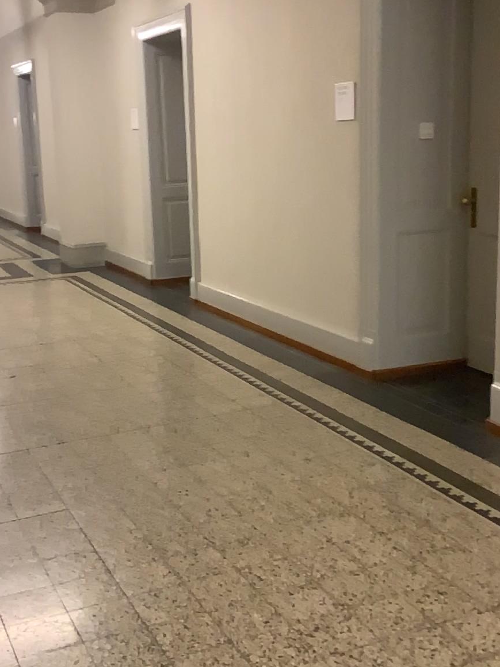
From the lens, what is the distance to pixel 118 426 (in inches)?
184

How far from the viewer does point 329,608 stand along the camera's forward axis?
116 inches

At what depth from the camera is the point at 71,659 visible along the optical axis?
8.79 ft

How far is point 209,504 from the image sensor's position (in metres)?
3.73

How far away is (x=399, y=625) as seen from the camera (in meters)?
2.83

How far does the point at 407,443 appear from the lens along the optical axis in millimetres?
4347

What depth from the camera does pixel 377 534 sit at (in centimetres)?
344

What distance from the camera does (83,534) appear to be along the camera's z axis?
3481mm

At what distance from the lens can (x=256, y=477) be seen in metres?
3.98
